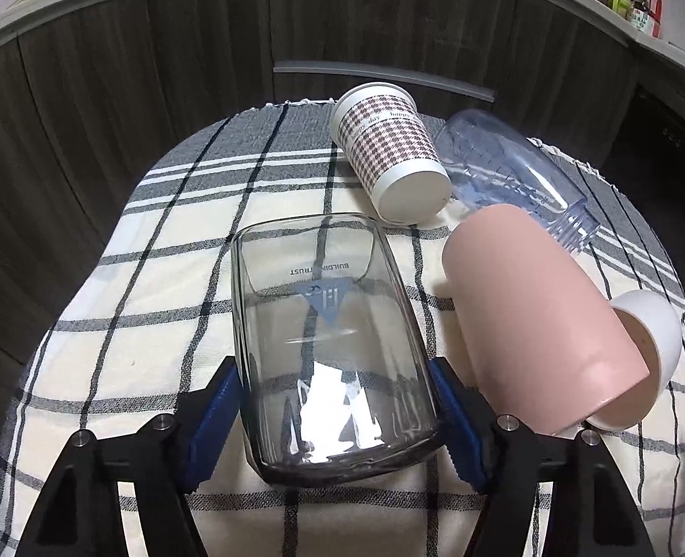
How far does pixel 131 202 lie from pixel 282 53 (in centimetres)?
68.9

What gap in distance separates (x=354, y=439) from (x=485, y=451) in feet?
0.130

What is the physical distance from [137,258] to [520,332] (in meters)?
0.222

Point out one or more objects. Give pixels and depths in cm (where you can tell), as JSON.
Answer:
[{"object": "squat white cup", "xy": [650, 323]}, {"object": "tall pink ceramic tumbler", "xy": [534, 318], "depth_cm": 9.6}, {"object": "houndstooth paper cup", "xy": [389, 157], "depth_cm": 17.6}, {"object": "checked cotton cloth", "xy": [163, 263], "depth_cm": 17.6}, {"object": "clear plastic bottle", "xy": [514, 172]}]

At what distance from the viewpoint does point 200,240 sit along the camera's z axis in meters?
0.189

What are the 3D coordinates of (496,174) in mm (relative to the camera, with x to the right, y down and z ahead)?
(98, -67, 172)

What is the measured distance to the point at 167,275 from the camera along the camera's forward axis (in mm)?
170

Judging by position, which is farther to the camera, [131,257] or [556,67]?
[556,67]

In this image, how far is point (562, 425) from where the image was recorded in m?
0.070

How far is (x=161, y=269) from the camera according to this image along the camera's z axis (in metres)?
0.172

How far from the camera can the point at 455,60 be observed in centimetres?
59.9

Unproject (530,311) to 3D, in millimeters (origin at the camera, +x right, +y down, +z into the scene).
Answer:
(69, 12, 98)

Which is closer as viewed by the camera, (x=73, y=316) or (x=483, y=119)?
(x=73, y=316)

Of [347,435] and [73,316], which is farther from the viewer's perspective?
[73,316]

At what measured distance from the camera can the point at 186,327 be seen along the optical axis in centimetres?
15.0

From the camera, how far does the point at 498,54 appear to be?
0.550 metres

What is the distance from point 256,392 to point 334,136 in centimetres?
20.0

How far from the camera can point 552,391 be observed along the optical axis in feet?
0.257
